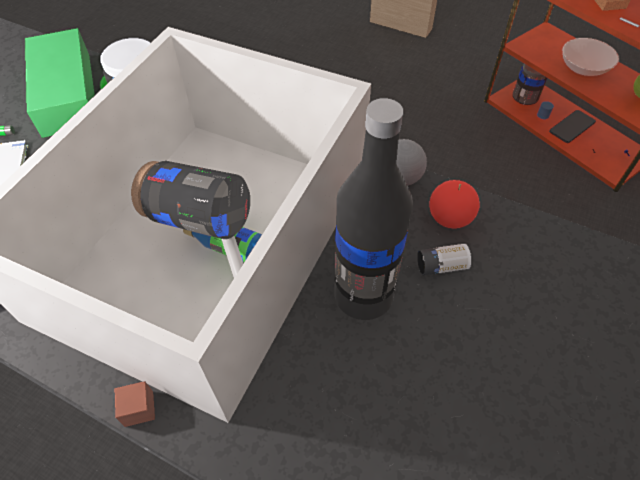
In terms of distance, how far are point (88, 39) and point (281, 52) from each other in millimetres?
744

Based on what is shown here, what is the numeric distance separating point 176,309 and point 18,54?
0.65 meters

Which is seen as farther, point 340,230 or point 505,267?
point 505,267

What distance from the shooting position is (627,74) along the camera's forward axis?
154.4 centimetres

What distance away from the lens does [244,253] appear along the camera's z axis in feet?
2.23

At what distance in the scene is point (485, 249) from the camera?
2.371 ft

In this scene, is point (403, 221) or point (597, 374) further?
point (597, 374)

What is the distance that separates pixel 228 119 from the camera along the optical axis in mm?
813

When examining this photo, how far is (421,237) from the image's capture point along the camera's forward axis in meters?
0.73

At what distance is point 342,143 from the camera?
635 mm

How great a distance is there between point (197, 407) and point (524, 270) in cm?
44.4

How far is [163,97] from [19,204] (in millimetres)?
261

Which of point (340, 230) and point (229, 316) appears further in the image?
point (340, 230)

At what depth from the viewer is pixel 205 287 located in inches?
27.13

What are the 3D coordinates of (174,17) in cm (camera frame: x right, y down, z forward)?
(-57.5, -87.9, 211.4)

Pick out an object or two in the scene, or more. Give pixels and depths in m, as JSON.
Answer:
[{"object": "block", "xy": [134, 404], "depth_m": 0.571}, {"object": "bottle", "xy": [372, 219], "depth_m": 0.506}]

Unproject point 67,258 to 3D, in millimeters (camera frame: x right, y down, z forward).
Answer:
(-325, 24, 688)

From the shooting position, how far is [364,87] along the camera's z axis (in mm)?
659
